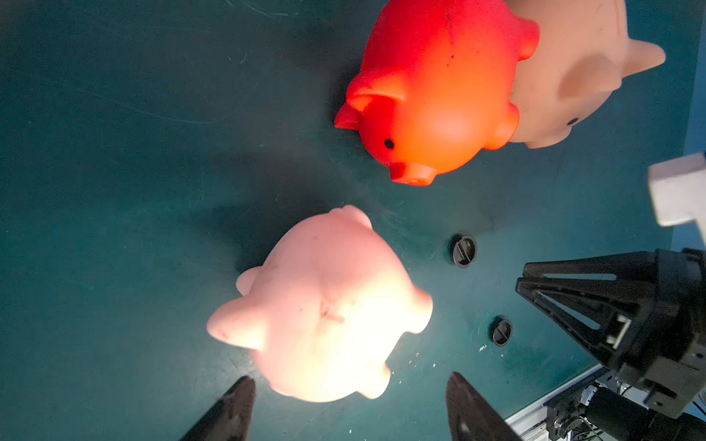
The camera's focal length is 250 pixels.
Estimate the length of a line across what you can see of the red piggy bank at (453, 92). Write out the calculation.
True size ~ 10.7 cm
Edges: (364, 54), (518, 120)
Apparent size = sqrt((518 - 364)**2 + (120 - 54)**2) = 168 px
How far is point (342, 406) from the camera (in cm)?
25.6
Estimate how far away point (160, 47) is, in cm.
16.3
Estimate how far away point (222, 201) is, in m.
0.19
